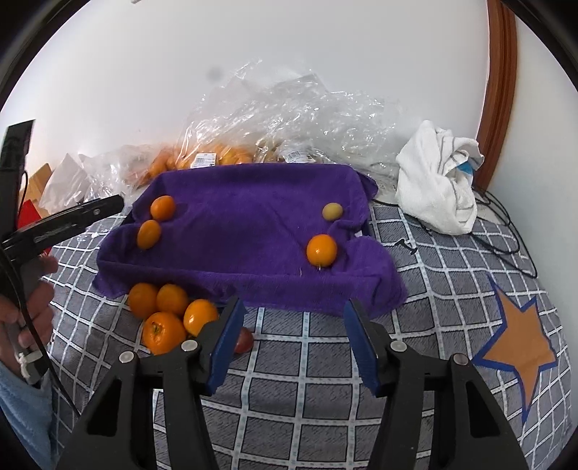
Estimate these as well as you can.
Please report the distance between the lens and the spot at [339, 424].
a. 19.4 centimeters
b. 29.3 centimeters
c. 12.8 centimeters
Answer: c.
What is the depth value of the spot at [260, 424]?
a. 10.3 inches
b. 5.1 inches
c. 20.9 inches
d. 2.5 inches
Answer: b.
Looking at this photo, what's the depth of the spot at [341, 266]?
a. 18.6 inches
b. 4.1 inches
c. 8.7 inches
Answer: c.
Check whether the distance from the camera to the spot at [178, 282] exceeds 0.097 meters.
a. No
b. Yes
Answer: b.
